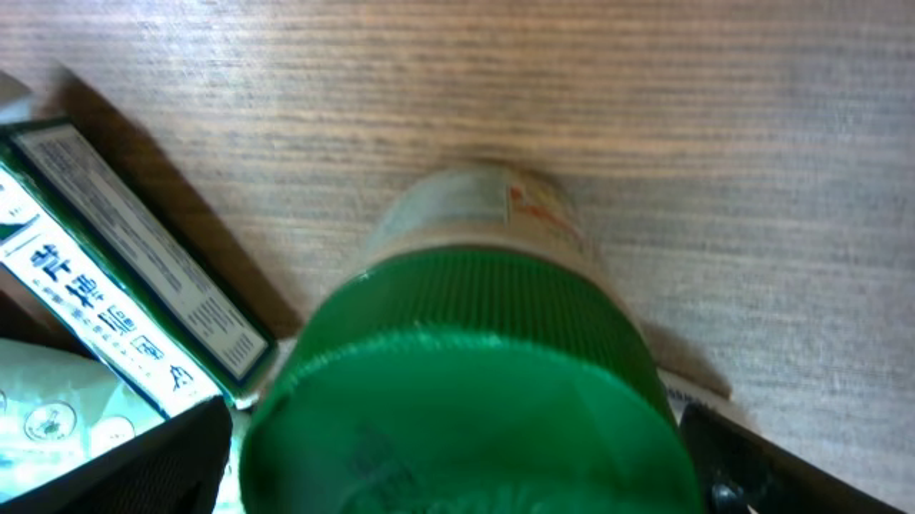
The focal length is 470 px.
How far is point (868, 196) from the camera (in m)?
0.125
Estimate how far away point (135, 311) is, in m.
0.127
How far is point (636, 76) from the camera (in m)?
0.119
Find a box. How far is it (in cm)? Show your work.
Position in the image: (90, 250)
Opposite edges: (62, 323), (163, 228)
Span in the image = √((163 − 62)² + (323 − 228)²) = 139 px
True span ≈ 3.7 cm
Depth = focal length × true span ÷ span in the image = 470 × 3.7 ÷ 139 = 12.5 cm
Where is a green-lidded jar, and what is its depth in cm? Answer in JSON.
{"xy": [465, 400], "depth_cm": 5.7}
